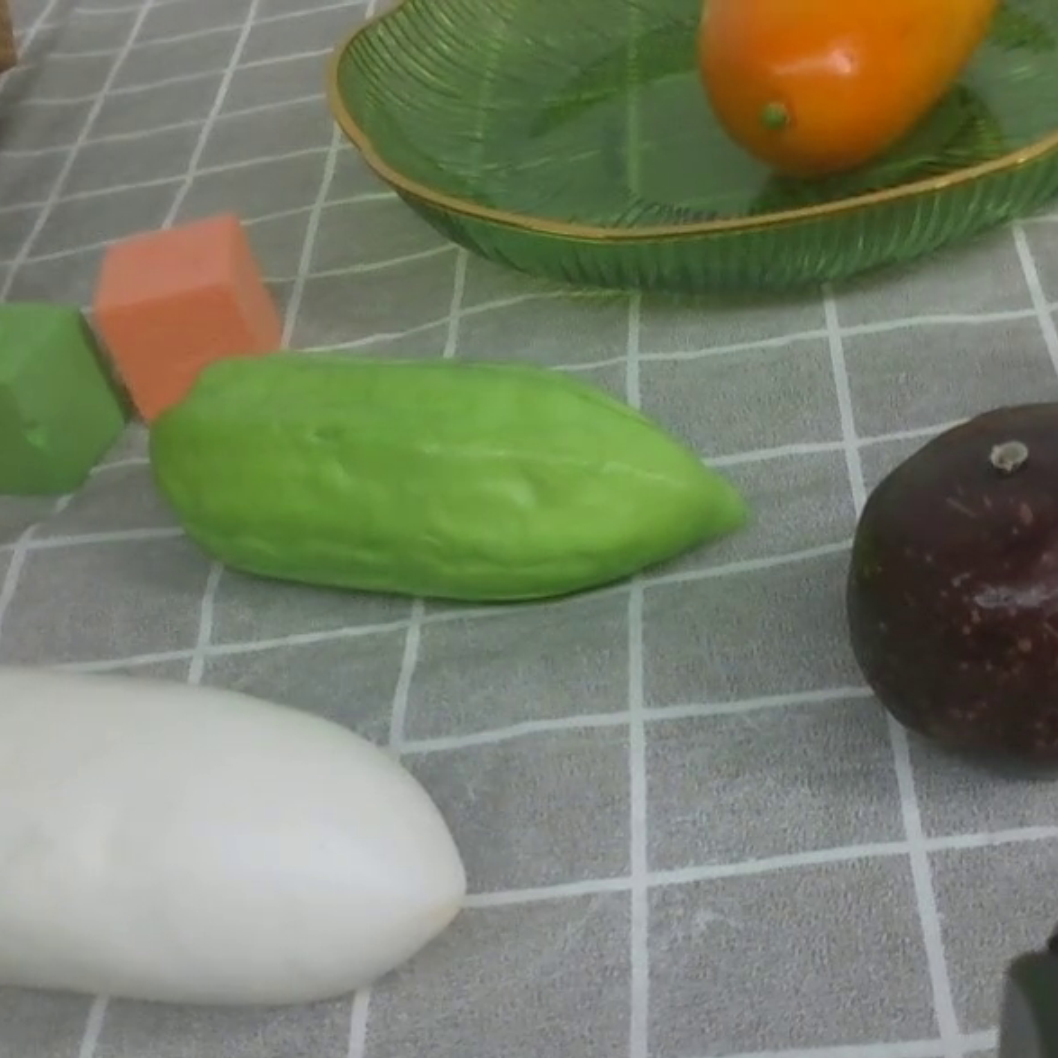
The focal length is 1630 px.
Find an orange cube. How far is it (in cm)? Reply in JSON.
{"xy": [186, 312], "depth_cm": 40.4}
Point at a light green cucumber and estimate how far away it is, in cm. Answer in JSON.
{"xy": [451, 480], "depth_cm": 31.4}
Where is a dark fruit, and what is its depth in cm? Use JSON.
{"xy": [1044, 565], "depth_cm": 25.4}
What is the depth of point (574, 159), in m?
0.478
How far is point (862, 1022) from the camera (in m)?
0.253
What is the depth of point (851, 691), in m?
0.306
